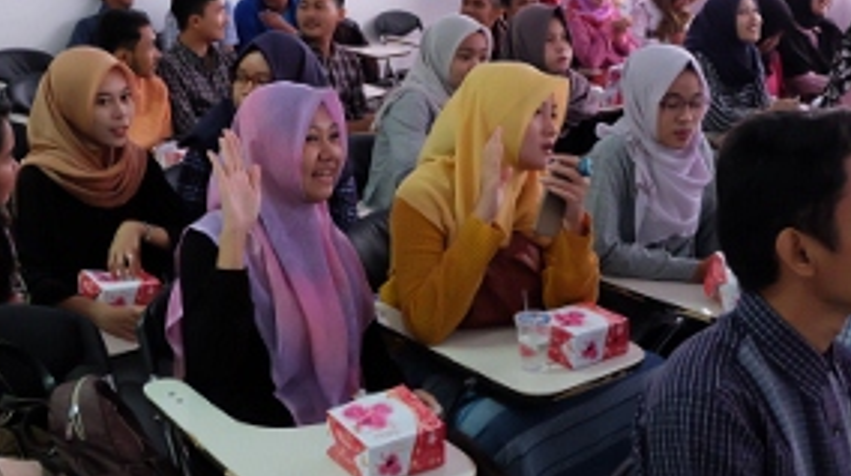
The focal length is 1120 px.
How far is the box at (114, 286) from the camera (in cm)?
240.0
